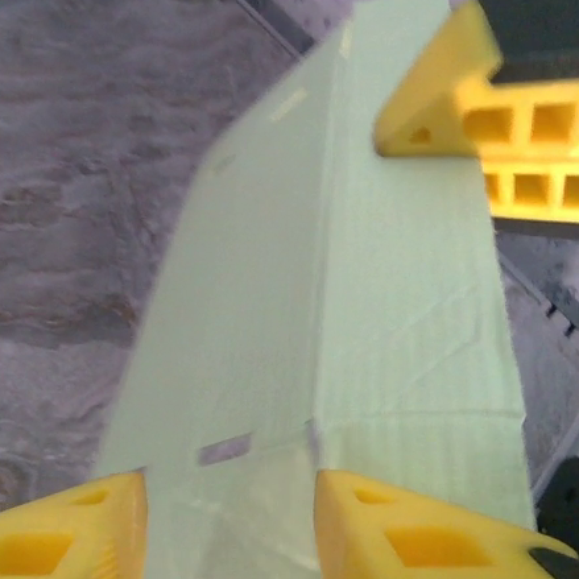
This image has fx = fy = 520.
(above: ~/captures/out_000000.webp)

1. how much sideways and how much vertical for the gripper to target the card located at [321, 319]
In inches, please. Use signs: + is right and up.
0.8, 0.8
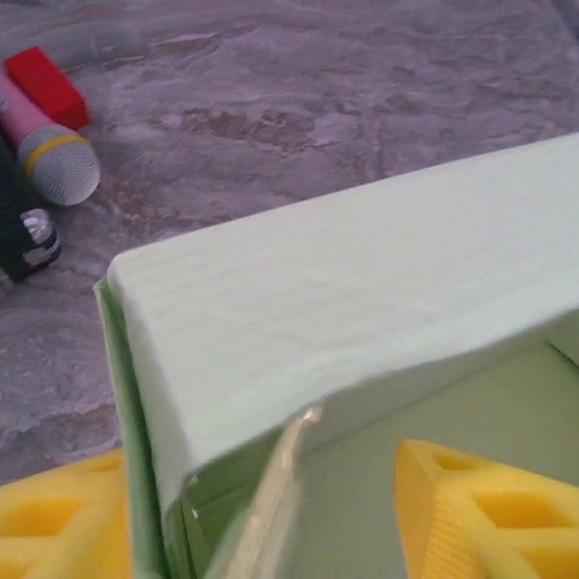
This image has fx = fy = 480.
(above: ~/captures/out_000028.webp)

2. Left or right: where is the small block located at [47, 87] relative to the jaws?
left
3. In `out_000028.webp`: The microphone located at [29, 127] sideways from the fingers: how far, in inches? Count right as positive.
-6.8
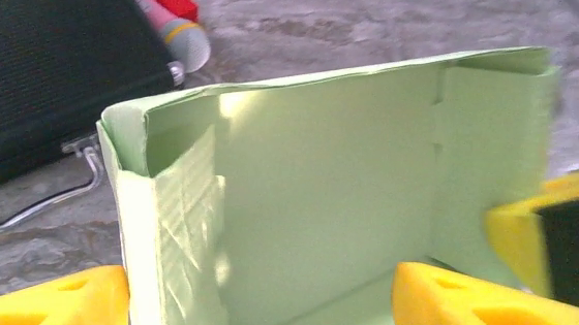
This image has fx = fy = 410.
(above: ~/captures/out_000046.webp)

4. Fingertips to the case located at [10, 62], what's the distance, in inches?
12.9
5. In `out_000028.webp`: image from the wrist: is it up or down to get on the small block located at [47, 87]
up
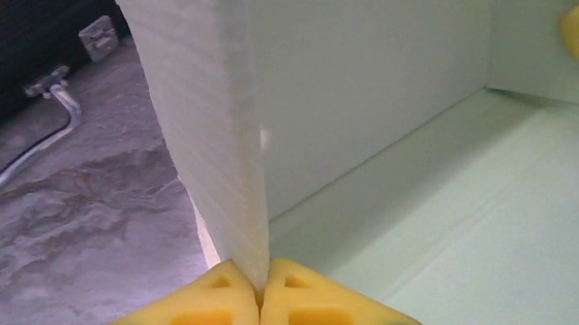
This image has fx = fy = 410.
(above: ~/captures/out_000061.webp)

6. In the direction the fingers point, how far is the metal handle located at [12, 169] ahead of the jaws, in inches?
7.4
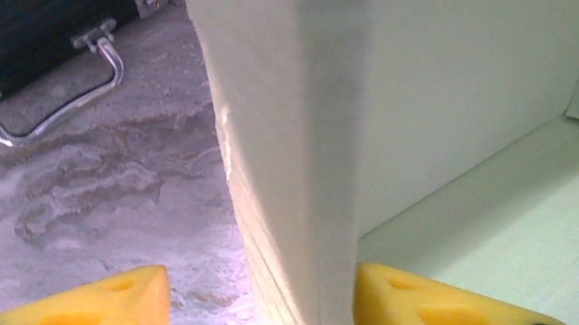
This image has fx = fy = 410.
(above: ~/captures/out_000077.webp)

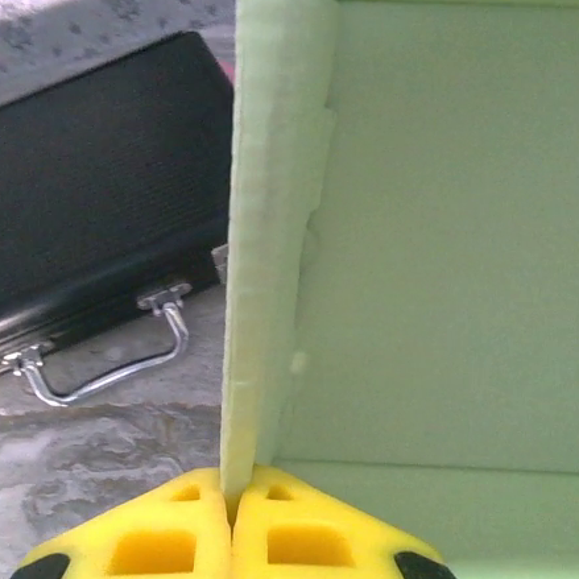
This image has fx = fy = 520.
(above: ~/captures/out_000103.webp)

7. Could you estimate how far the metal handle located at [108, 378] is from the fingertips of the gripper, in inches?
9.8
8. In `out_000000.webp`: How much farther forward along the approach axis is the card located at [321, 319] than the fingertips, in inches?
1.3
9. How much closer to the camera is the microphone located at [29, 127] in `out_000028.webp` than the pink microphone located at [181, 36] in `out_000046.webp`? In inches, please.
2.7
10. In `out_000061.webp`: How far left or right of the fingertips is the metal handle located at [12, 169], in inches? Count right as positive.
-7.2
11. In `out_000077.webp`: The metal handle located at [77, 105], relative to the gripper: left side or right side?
left
